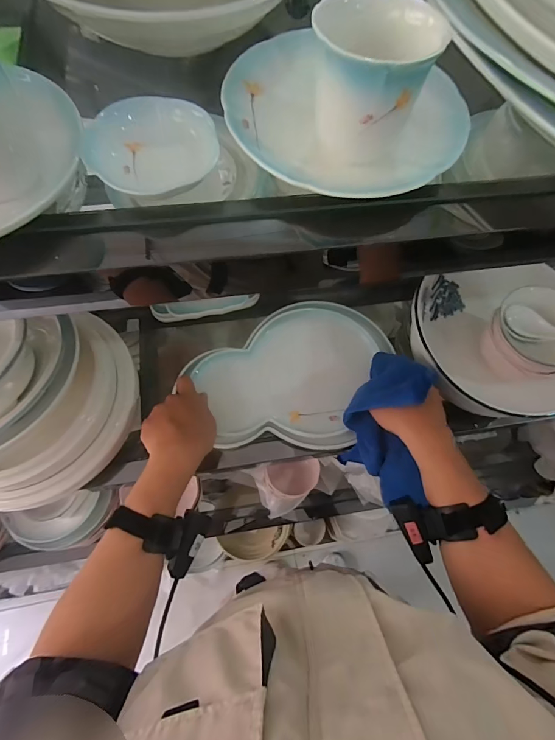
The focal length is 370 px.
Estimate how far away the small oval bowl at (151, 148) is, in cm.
26.5
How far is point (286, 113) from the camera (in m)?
0.28
